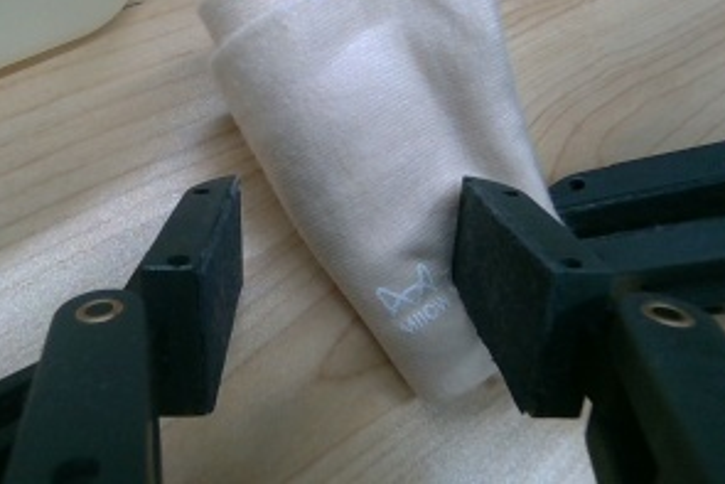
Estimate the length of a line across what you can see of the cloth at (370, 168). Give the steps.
Actual size ≈ 4.5 cm
Edge pixels: (279, 193), (524, 128)
Apparent size = sqrt((524 - 279)^2 + (193 - 128)^2) = 253 px
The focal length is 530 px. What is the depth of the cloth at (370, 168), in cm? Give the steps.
Depth = focal length * actual size / apparent size = 530 * 4.5 / 253 = 9.4 cm
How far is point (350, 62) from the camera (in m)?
0.096
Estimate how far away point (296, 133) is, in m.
0.096
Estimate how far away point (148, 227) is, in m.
0.115
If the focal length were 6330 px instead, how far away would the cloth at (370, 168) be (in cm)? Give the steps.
Depth = focal length * actual size / apparent size = 6330 * 4.5 / 253 = 112.6 cm
